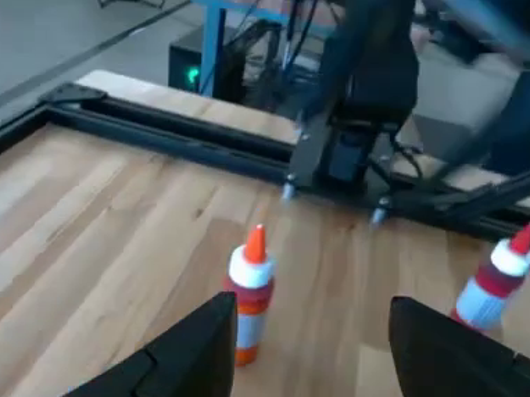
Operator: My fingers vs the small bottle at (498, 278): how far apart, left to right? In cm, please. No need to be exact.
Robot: For the small bottle at (498, 278): 16 centimetres right.
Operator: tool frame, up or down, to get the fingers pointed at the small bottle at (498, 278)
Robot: Move the gripper down.
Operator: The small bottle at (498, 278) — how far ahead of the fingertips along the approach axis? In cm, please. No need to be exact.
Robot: Around 22 centimetres forward.
